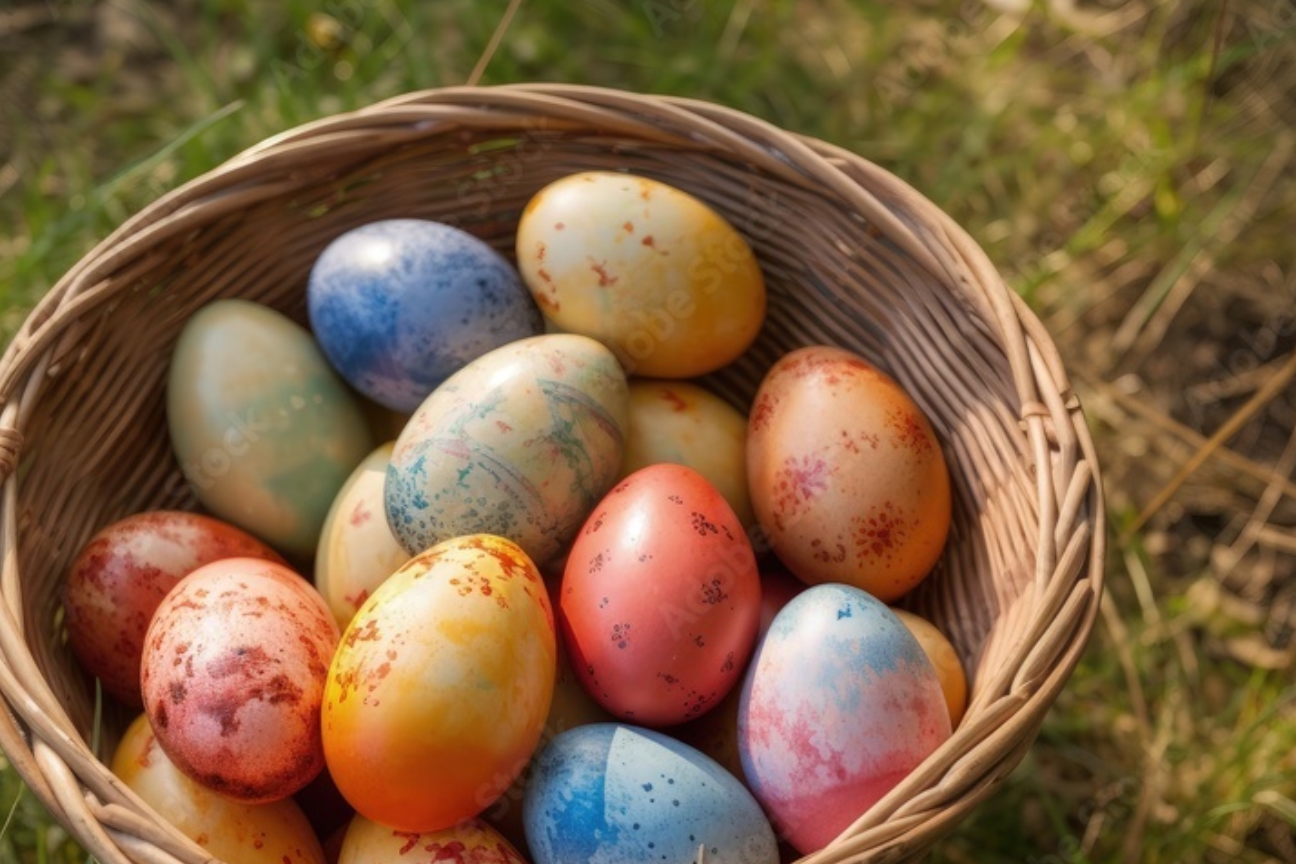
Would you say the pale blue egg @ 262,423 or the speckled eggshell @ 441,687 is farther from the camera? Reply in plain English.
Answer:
the pale blue egg
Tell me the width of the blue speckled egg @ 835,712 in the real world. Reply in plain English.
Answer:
Probably around 4.0 cm.
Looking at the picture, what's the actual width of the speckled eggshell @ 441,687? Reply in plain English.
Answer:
Around 4.1 cm across.
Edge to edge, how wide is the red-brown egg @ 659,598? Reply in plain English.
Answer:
Around 3.9 cm, I'd say.
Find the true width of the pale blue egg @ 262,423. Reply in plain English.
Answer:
About 4.1 cm across.
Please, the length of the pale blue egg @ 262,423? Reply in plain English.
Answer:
around 6.0 cm
